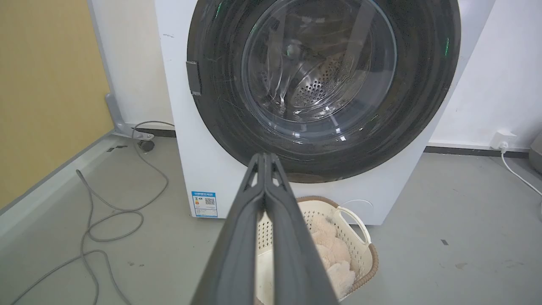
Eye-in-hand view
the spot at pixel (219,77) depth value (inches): 15.9
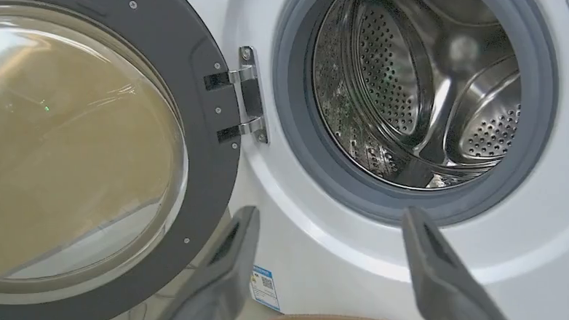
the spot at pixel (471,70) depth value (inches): 27.3
